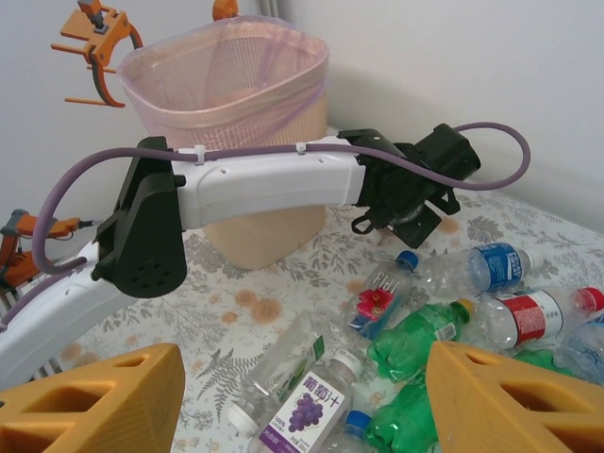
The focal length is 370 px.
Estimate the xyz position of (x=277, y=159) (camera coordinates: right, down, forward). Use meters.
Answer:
(-0.023, -0.061, 0.342)

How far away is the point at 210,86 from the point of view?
2.018ft

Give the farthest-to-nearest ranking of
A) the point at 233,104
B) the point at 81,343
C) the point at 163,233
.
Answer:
the point at 81,343, the point at 233,104, the point at 163,233

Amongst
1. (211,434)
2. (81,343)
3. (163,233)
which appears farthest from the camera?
(81,343)

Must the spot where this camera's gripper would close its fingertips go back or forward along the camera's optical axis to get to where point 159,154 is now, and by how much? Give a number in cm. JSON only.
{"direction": "forward", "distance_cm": 22.5}

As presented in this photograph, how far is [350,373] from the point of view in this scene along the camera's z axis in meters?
0.45

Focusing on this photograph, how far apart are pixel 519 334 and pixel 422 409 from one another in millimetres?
156

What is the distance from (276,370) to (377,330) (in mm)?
141

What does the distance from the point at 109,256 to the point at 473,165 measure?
0.39 m

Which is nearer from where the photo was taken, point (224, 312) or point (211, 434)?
point (211, 434)

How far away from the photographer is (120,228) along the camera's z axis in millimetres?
324

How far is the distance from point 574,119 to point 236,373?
63.2 cm

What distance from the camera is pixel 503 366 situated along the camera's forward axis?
0.247ft

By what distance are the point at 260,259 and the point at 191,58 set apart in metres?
0.33

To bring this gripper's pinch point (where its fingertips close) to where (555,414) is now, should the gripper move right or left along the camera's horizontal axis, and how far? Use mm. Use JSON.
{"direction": "right", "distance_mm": 40}

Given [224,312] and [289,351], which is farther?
[224,312]

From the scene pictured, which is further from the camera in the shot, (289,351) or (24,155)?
(24,155)

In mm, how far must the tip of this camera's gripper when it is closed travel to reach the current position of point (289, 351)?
380

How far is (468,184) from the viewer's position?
0.38 meters

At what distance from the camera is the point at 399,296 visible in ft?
1.63

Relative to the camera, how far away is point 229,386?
0.48m

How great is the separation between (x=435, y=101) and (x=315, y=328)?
507mm

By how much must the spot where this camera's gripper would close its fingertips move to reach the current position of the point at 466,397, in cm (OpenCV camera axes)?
(3.2, 0.0, -2.1)

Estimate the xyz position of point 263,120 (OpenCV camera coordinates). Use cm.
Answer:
(-4.5, -12.1, 42.6)

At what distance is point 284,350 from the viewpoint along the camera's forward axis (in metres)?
0.46

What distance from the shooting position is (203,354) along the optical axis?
20.46 inches

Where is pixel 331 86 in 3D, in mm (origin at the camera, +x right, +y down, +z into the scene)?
(70, -338, 900)
